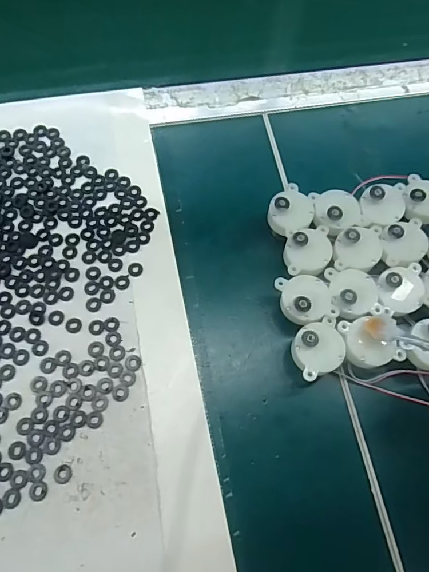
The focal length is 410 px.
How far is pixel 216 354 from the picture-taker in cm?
28.3

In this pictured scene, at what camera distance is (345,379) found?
28.0 cm

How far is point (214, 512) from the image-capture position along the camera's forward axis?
0.249 m

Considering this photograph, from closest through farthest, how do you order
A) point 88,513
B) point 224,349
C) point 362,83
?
point 88,513
point 224,349
point 362,83

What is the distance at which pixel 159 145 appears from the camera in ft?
1.117

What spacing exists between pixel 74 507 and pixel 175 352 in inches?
4.28

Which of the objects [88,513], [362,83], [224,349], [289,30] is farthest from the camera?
[289,30]

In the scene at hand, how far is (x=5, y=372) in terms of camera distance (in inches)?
10.62

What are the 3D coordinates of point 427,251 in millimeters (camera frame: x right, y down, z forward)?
(149, -24, 289)

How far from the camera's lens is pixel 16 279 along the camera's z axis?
0.293 m

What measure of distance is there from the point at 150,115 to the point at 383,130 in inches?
7.89

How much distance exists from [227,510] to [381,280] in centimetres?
17.7

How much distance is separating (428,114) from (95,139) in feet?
0.946

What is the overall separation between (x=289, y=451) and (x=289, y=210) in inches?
6.38

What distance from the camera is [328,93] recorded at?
0.368m

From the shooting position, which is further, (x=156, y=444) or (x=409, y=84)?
(x=409, y=84)

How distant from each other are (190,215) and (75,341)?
0.411 ft

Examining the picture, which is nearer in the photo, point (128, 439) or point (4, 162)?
point (128, 439)

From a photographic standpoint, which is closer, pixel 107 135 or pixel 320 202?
pixel 320 202

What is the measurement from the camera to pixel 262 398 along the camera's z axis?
0.901 ft

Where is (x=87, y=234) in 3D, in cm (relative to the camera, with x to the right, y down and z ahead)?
(-9.5, -3.9, 30.9)

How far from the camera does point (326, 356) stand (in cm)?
26.0

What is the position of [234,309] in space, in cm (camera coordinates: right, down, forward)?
(1.5, 1.7, 29.5)
